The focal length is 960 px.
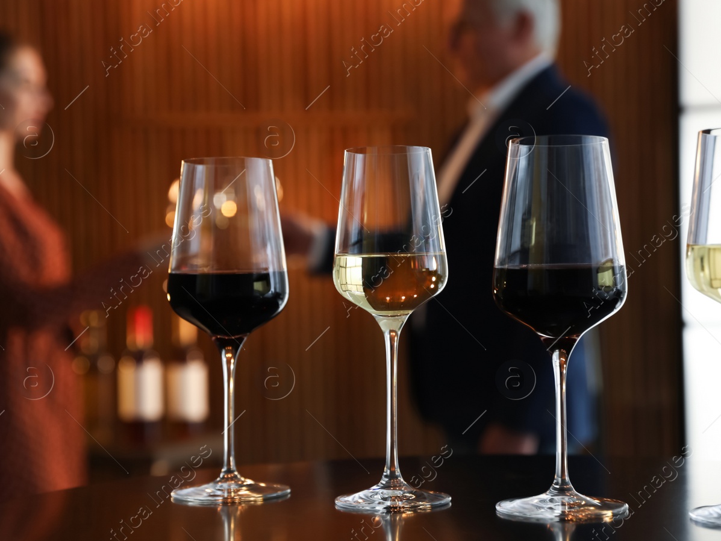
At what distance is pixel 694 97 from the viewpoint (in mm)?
3471

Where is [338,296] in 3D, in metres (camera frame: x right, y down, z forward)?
(-0.09, 0.11, 3.90)

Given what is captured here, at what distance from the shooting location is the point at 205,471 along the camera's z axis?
40.8 inches

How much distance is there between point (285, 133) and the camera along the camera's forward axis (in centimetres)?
380

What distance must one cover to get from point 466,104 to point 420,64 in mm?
242

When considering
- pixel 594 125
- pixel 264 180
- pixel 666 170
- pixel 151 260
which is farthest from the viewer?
pixel 666 170

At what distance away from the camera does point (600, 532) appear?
2.21 feet

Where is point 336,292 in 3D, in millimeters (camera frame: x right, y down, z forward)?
(-98, 90, 3957)

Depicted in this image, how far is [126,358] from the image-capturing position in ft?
11.2

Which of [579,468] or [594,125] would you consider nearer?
[579,468]

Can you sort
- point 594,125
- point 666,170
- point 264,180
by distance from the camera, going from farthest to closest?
point 666,170, point 594,125, point 264,180

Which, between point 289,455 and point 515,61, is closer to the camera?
point 515,61

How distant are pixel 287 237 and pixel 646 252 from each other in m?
1.70

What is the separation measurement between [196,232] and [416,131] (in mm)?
2881

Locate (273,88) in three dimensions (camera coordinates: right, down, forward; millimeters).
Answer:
(-344, -724, 3827)

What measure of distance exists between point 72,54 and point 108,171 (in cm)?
48

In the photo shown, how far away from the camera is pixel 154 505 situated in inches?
32.1

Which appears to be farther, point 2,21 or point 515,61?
point 2,21

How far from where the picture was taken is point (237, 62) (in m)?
3.83

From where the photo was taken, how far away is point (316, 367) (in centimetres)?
384

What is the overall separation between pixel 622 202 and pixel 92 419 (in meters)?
2.06

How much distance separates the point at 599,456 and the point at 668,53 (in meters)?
2.81

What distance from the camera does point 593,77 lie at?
11.7 ft
